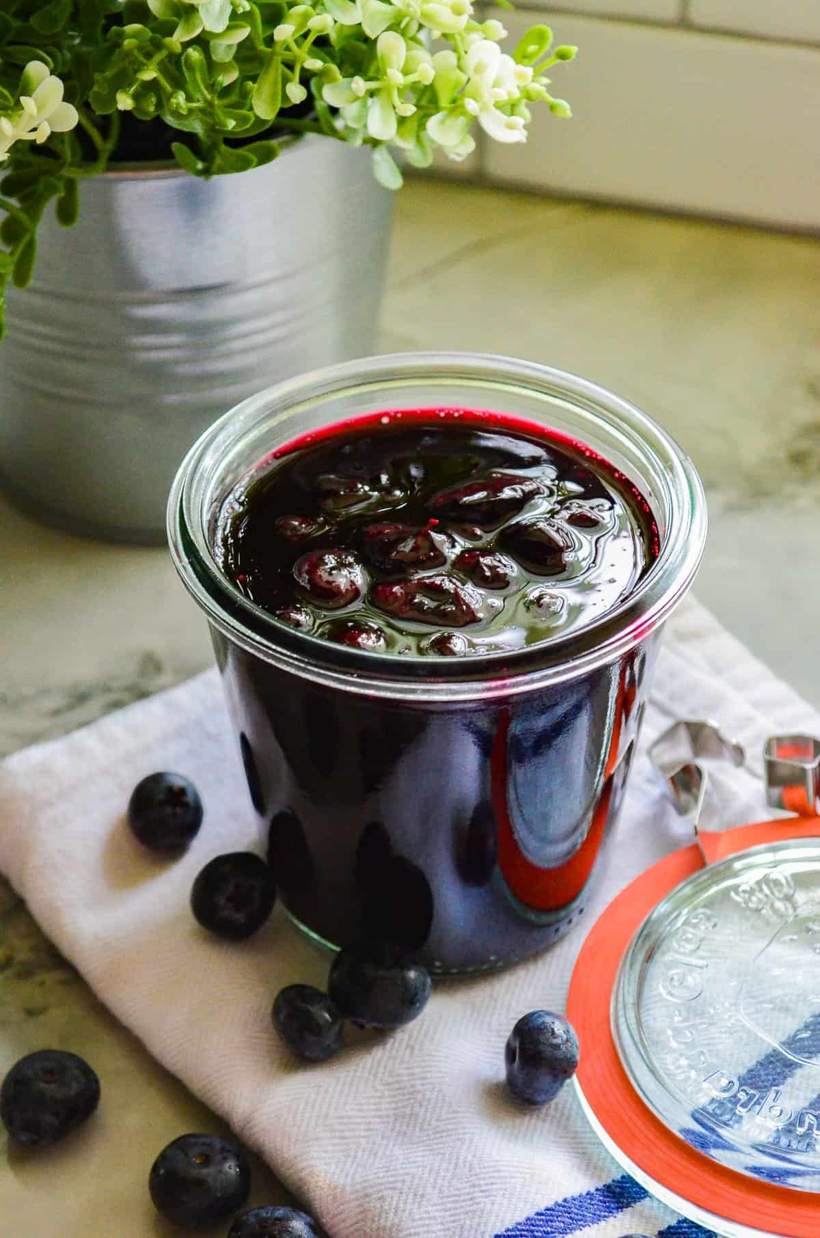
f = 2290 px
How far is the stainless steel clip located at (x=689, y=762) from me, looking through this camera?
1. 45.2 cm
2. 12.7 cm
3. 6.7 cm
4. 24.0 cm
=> 1
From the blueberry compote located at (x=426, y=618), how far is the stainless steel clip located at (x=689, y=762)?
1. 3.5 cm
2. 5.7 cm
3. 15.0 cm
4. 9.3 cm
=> 4
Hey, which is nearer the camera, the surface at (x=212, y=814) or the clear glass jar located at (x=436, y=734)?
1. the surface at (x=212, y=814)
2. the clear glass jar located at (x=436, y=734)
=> 2
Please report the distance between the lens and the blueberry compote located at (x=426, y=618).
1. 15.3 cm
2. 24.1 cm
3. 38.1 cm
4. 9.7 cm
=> 3
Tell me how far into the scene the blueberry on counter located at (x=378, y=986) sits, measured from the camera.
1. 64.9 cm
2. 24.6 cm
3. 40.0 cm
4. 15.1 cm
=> 3
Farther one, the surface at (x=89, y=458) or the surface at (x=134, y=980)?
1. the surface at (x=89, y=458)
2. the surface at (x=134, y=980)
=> 1
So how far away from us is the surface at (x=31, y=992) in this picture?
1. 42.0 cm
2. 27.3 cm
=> 1
